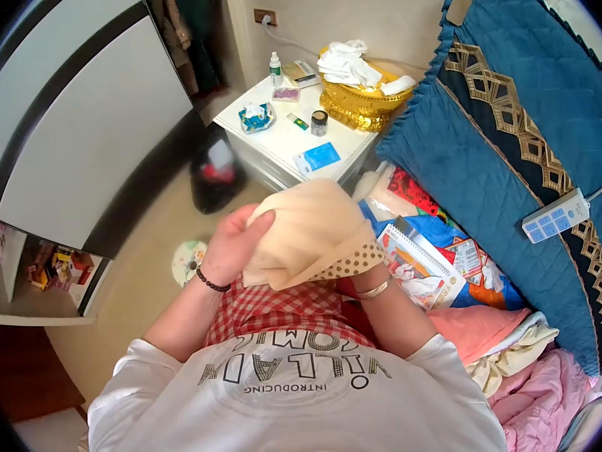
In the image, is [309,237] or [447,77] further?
[447,77]

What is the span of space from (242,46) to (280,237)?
3.293 feet

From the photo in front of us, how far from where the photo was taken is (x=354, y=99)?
22.50 inches

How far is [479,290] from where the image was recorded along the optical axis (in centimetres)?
55.5

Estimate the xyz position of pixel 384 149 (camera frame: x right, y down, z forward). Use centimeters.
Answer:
(24.4, -22.4, 62.6)

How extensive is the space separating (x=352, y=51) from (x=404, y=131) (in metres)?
0.294

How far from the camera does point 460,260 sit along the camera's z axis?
574mm

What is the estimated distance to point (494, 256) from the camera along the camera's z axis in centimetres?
51.5

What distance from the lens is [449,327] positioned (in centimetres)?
42.6

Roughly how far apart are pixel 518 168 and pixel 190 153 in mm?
1182

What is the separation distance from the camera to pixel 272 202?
29.6cm

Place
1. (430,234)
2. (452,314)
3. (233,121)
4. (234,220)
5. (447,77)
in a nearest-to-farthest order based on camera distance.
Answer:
(234,220)
(447,77)
(452,314)
(430,234)
(233,121)

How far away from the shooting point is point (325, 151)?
0.648 metres

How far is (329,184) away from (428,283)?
1.450 ft

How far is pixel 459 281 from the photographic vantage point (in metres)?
0.563

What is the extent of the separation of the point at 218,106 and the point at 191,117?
10.29 inches

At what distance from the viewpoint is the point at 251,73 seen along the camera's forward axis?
957 mm

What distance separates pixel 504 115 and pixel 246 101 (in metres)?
0.725

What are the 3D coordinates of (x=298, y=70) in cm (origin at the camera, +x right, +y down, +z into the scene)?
(-1.2, -57.4, 72.2)

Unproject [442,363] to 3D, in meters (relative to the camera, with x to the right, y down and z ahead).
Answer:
(0.188, 0.183, 0.226)

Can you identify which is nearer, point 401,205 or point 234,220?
point 234,220

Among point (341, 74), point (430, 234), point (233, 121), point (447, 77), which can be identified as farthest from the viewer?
point (233, 121)
